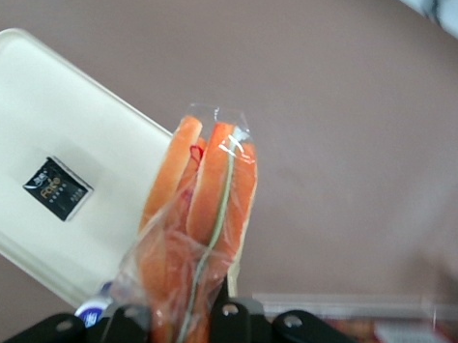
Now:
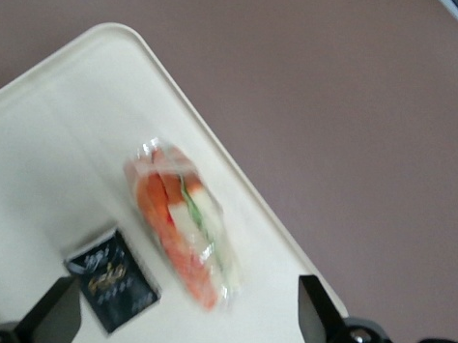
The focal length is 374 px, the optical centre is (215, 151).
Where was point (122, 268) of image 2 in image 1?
[57, 178]
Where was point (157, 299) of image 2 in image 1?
[87, 191]
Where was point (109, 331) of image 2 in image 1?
[64, 218]
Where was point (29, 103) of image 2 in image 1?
out of view
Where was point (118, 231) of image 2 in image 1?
[49, 158]
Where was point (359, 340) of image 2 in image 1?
on the gripper
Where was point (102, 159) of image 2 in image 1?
[30, 119]
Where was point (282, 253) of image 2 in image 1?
[164, 140]
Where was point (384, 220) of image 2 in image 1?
[229, 96]
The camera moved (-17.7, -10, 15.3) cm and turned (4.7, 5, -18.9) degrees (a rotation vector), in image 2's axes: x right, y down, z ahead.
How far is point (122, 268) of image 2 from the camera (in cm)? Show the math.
In image 1: (57, 178)
Lens distortion: small
With the camera's turn undone = (57, 178) rotated by (-4.7, -5, 18.9) degrees = (11, 149)
Parallax in y = 149 - 268 = -119 px
Pixels from centre = 149 - 151 = -2 px
Depth = (focal length * move down - pixels from centre * move ahead) / parallax = (374 * (-10) - (-2) * 15.3) / (-119) = (-3740 - (-30.6)) / (-119) = -3709.4 / (-119) = 31.2 cm
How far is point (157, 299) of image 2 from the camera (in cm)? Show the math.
In image 1: (87, 191)
Lens distortion: small
With the camera's turn undone = (87, 191) rotated by (-4.7, -5, 18.9) degrees = (37, 173)
Parallax in y = 173 - 299 = -126 px
Pixels from centre = 173 - 151 = 22 px
Depth = (focal length * move down - pixels from centre * move ahead) / parallax = (374 * (-10) - 22 * 15.3) / (-126) = (-3740 - 336.6) / (-126) = -4076.6 / (-126) = 32.4 cm
